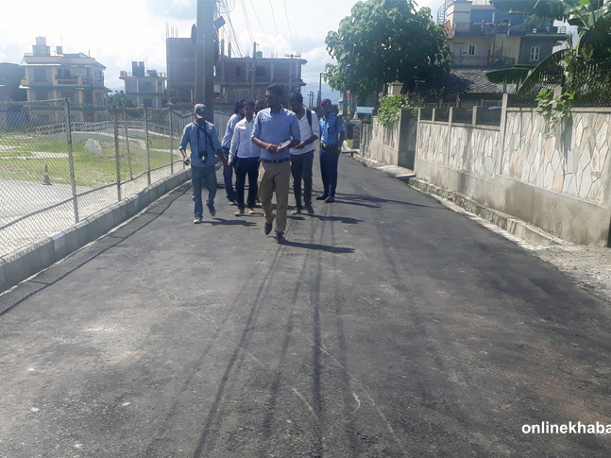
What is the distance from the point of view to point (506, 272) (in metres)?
6.97

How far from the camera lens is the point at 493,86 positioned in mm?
35284

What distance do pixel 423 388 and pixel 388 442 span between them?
72 cm

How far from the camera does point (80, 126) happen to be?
985cm

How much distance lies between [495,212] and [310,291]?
20.6 feet

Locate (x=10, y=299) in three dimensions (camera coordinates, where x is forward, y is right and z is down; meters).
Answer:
(5.48, -2.74, 0.66)

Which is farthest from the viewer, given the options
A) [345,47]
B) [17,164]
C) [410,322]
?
[345,47]

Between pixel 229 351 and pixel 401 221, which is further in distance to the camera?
pixel 401 221

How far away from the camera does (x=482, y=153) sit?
1287 centimetres

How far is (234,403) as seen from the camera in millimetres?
3464

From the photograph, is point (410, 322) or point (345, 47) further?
point (345, 47)

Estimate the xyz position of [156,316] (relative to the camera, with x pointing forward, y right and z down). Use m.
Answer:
(5.01, -1.27, 0.75)

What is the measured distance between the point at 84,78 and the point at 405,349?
269 ft

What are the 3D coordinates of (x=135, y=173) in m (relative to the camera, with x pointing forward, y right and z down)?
(18.04, -5.21, -1.71)

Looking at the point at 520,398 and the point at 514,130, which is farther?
the point at 514,130

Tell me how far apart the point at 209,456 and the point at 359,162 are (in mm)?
25909

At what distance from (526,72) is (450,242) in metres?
6.71

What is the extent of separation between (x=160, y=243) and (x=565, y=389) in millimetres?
5693

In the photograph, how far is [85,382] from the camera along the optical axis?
3720mm

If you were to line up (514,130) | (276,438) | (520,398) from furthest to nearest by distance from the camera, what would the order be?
(514,130) > (520,398) > (276,438)

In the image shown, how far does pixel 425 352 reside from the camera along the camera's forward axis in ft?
14.2

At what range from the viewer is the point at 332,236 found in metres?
8.62

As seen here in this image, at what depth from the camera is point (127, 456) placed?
9.57 ft
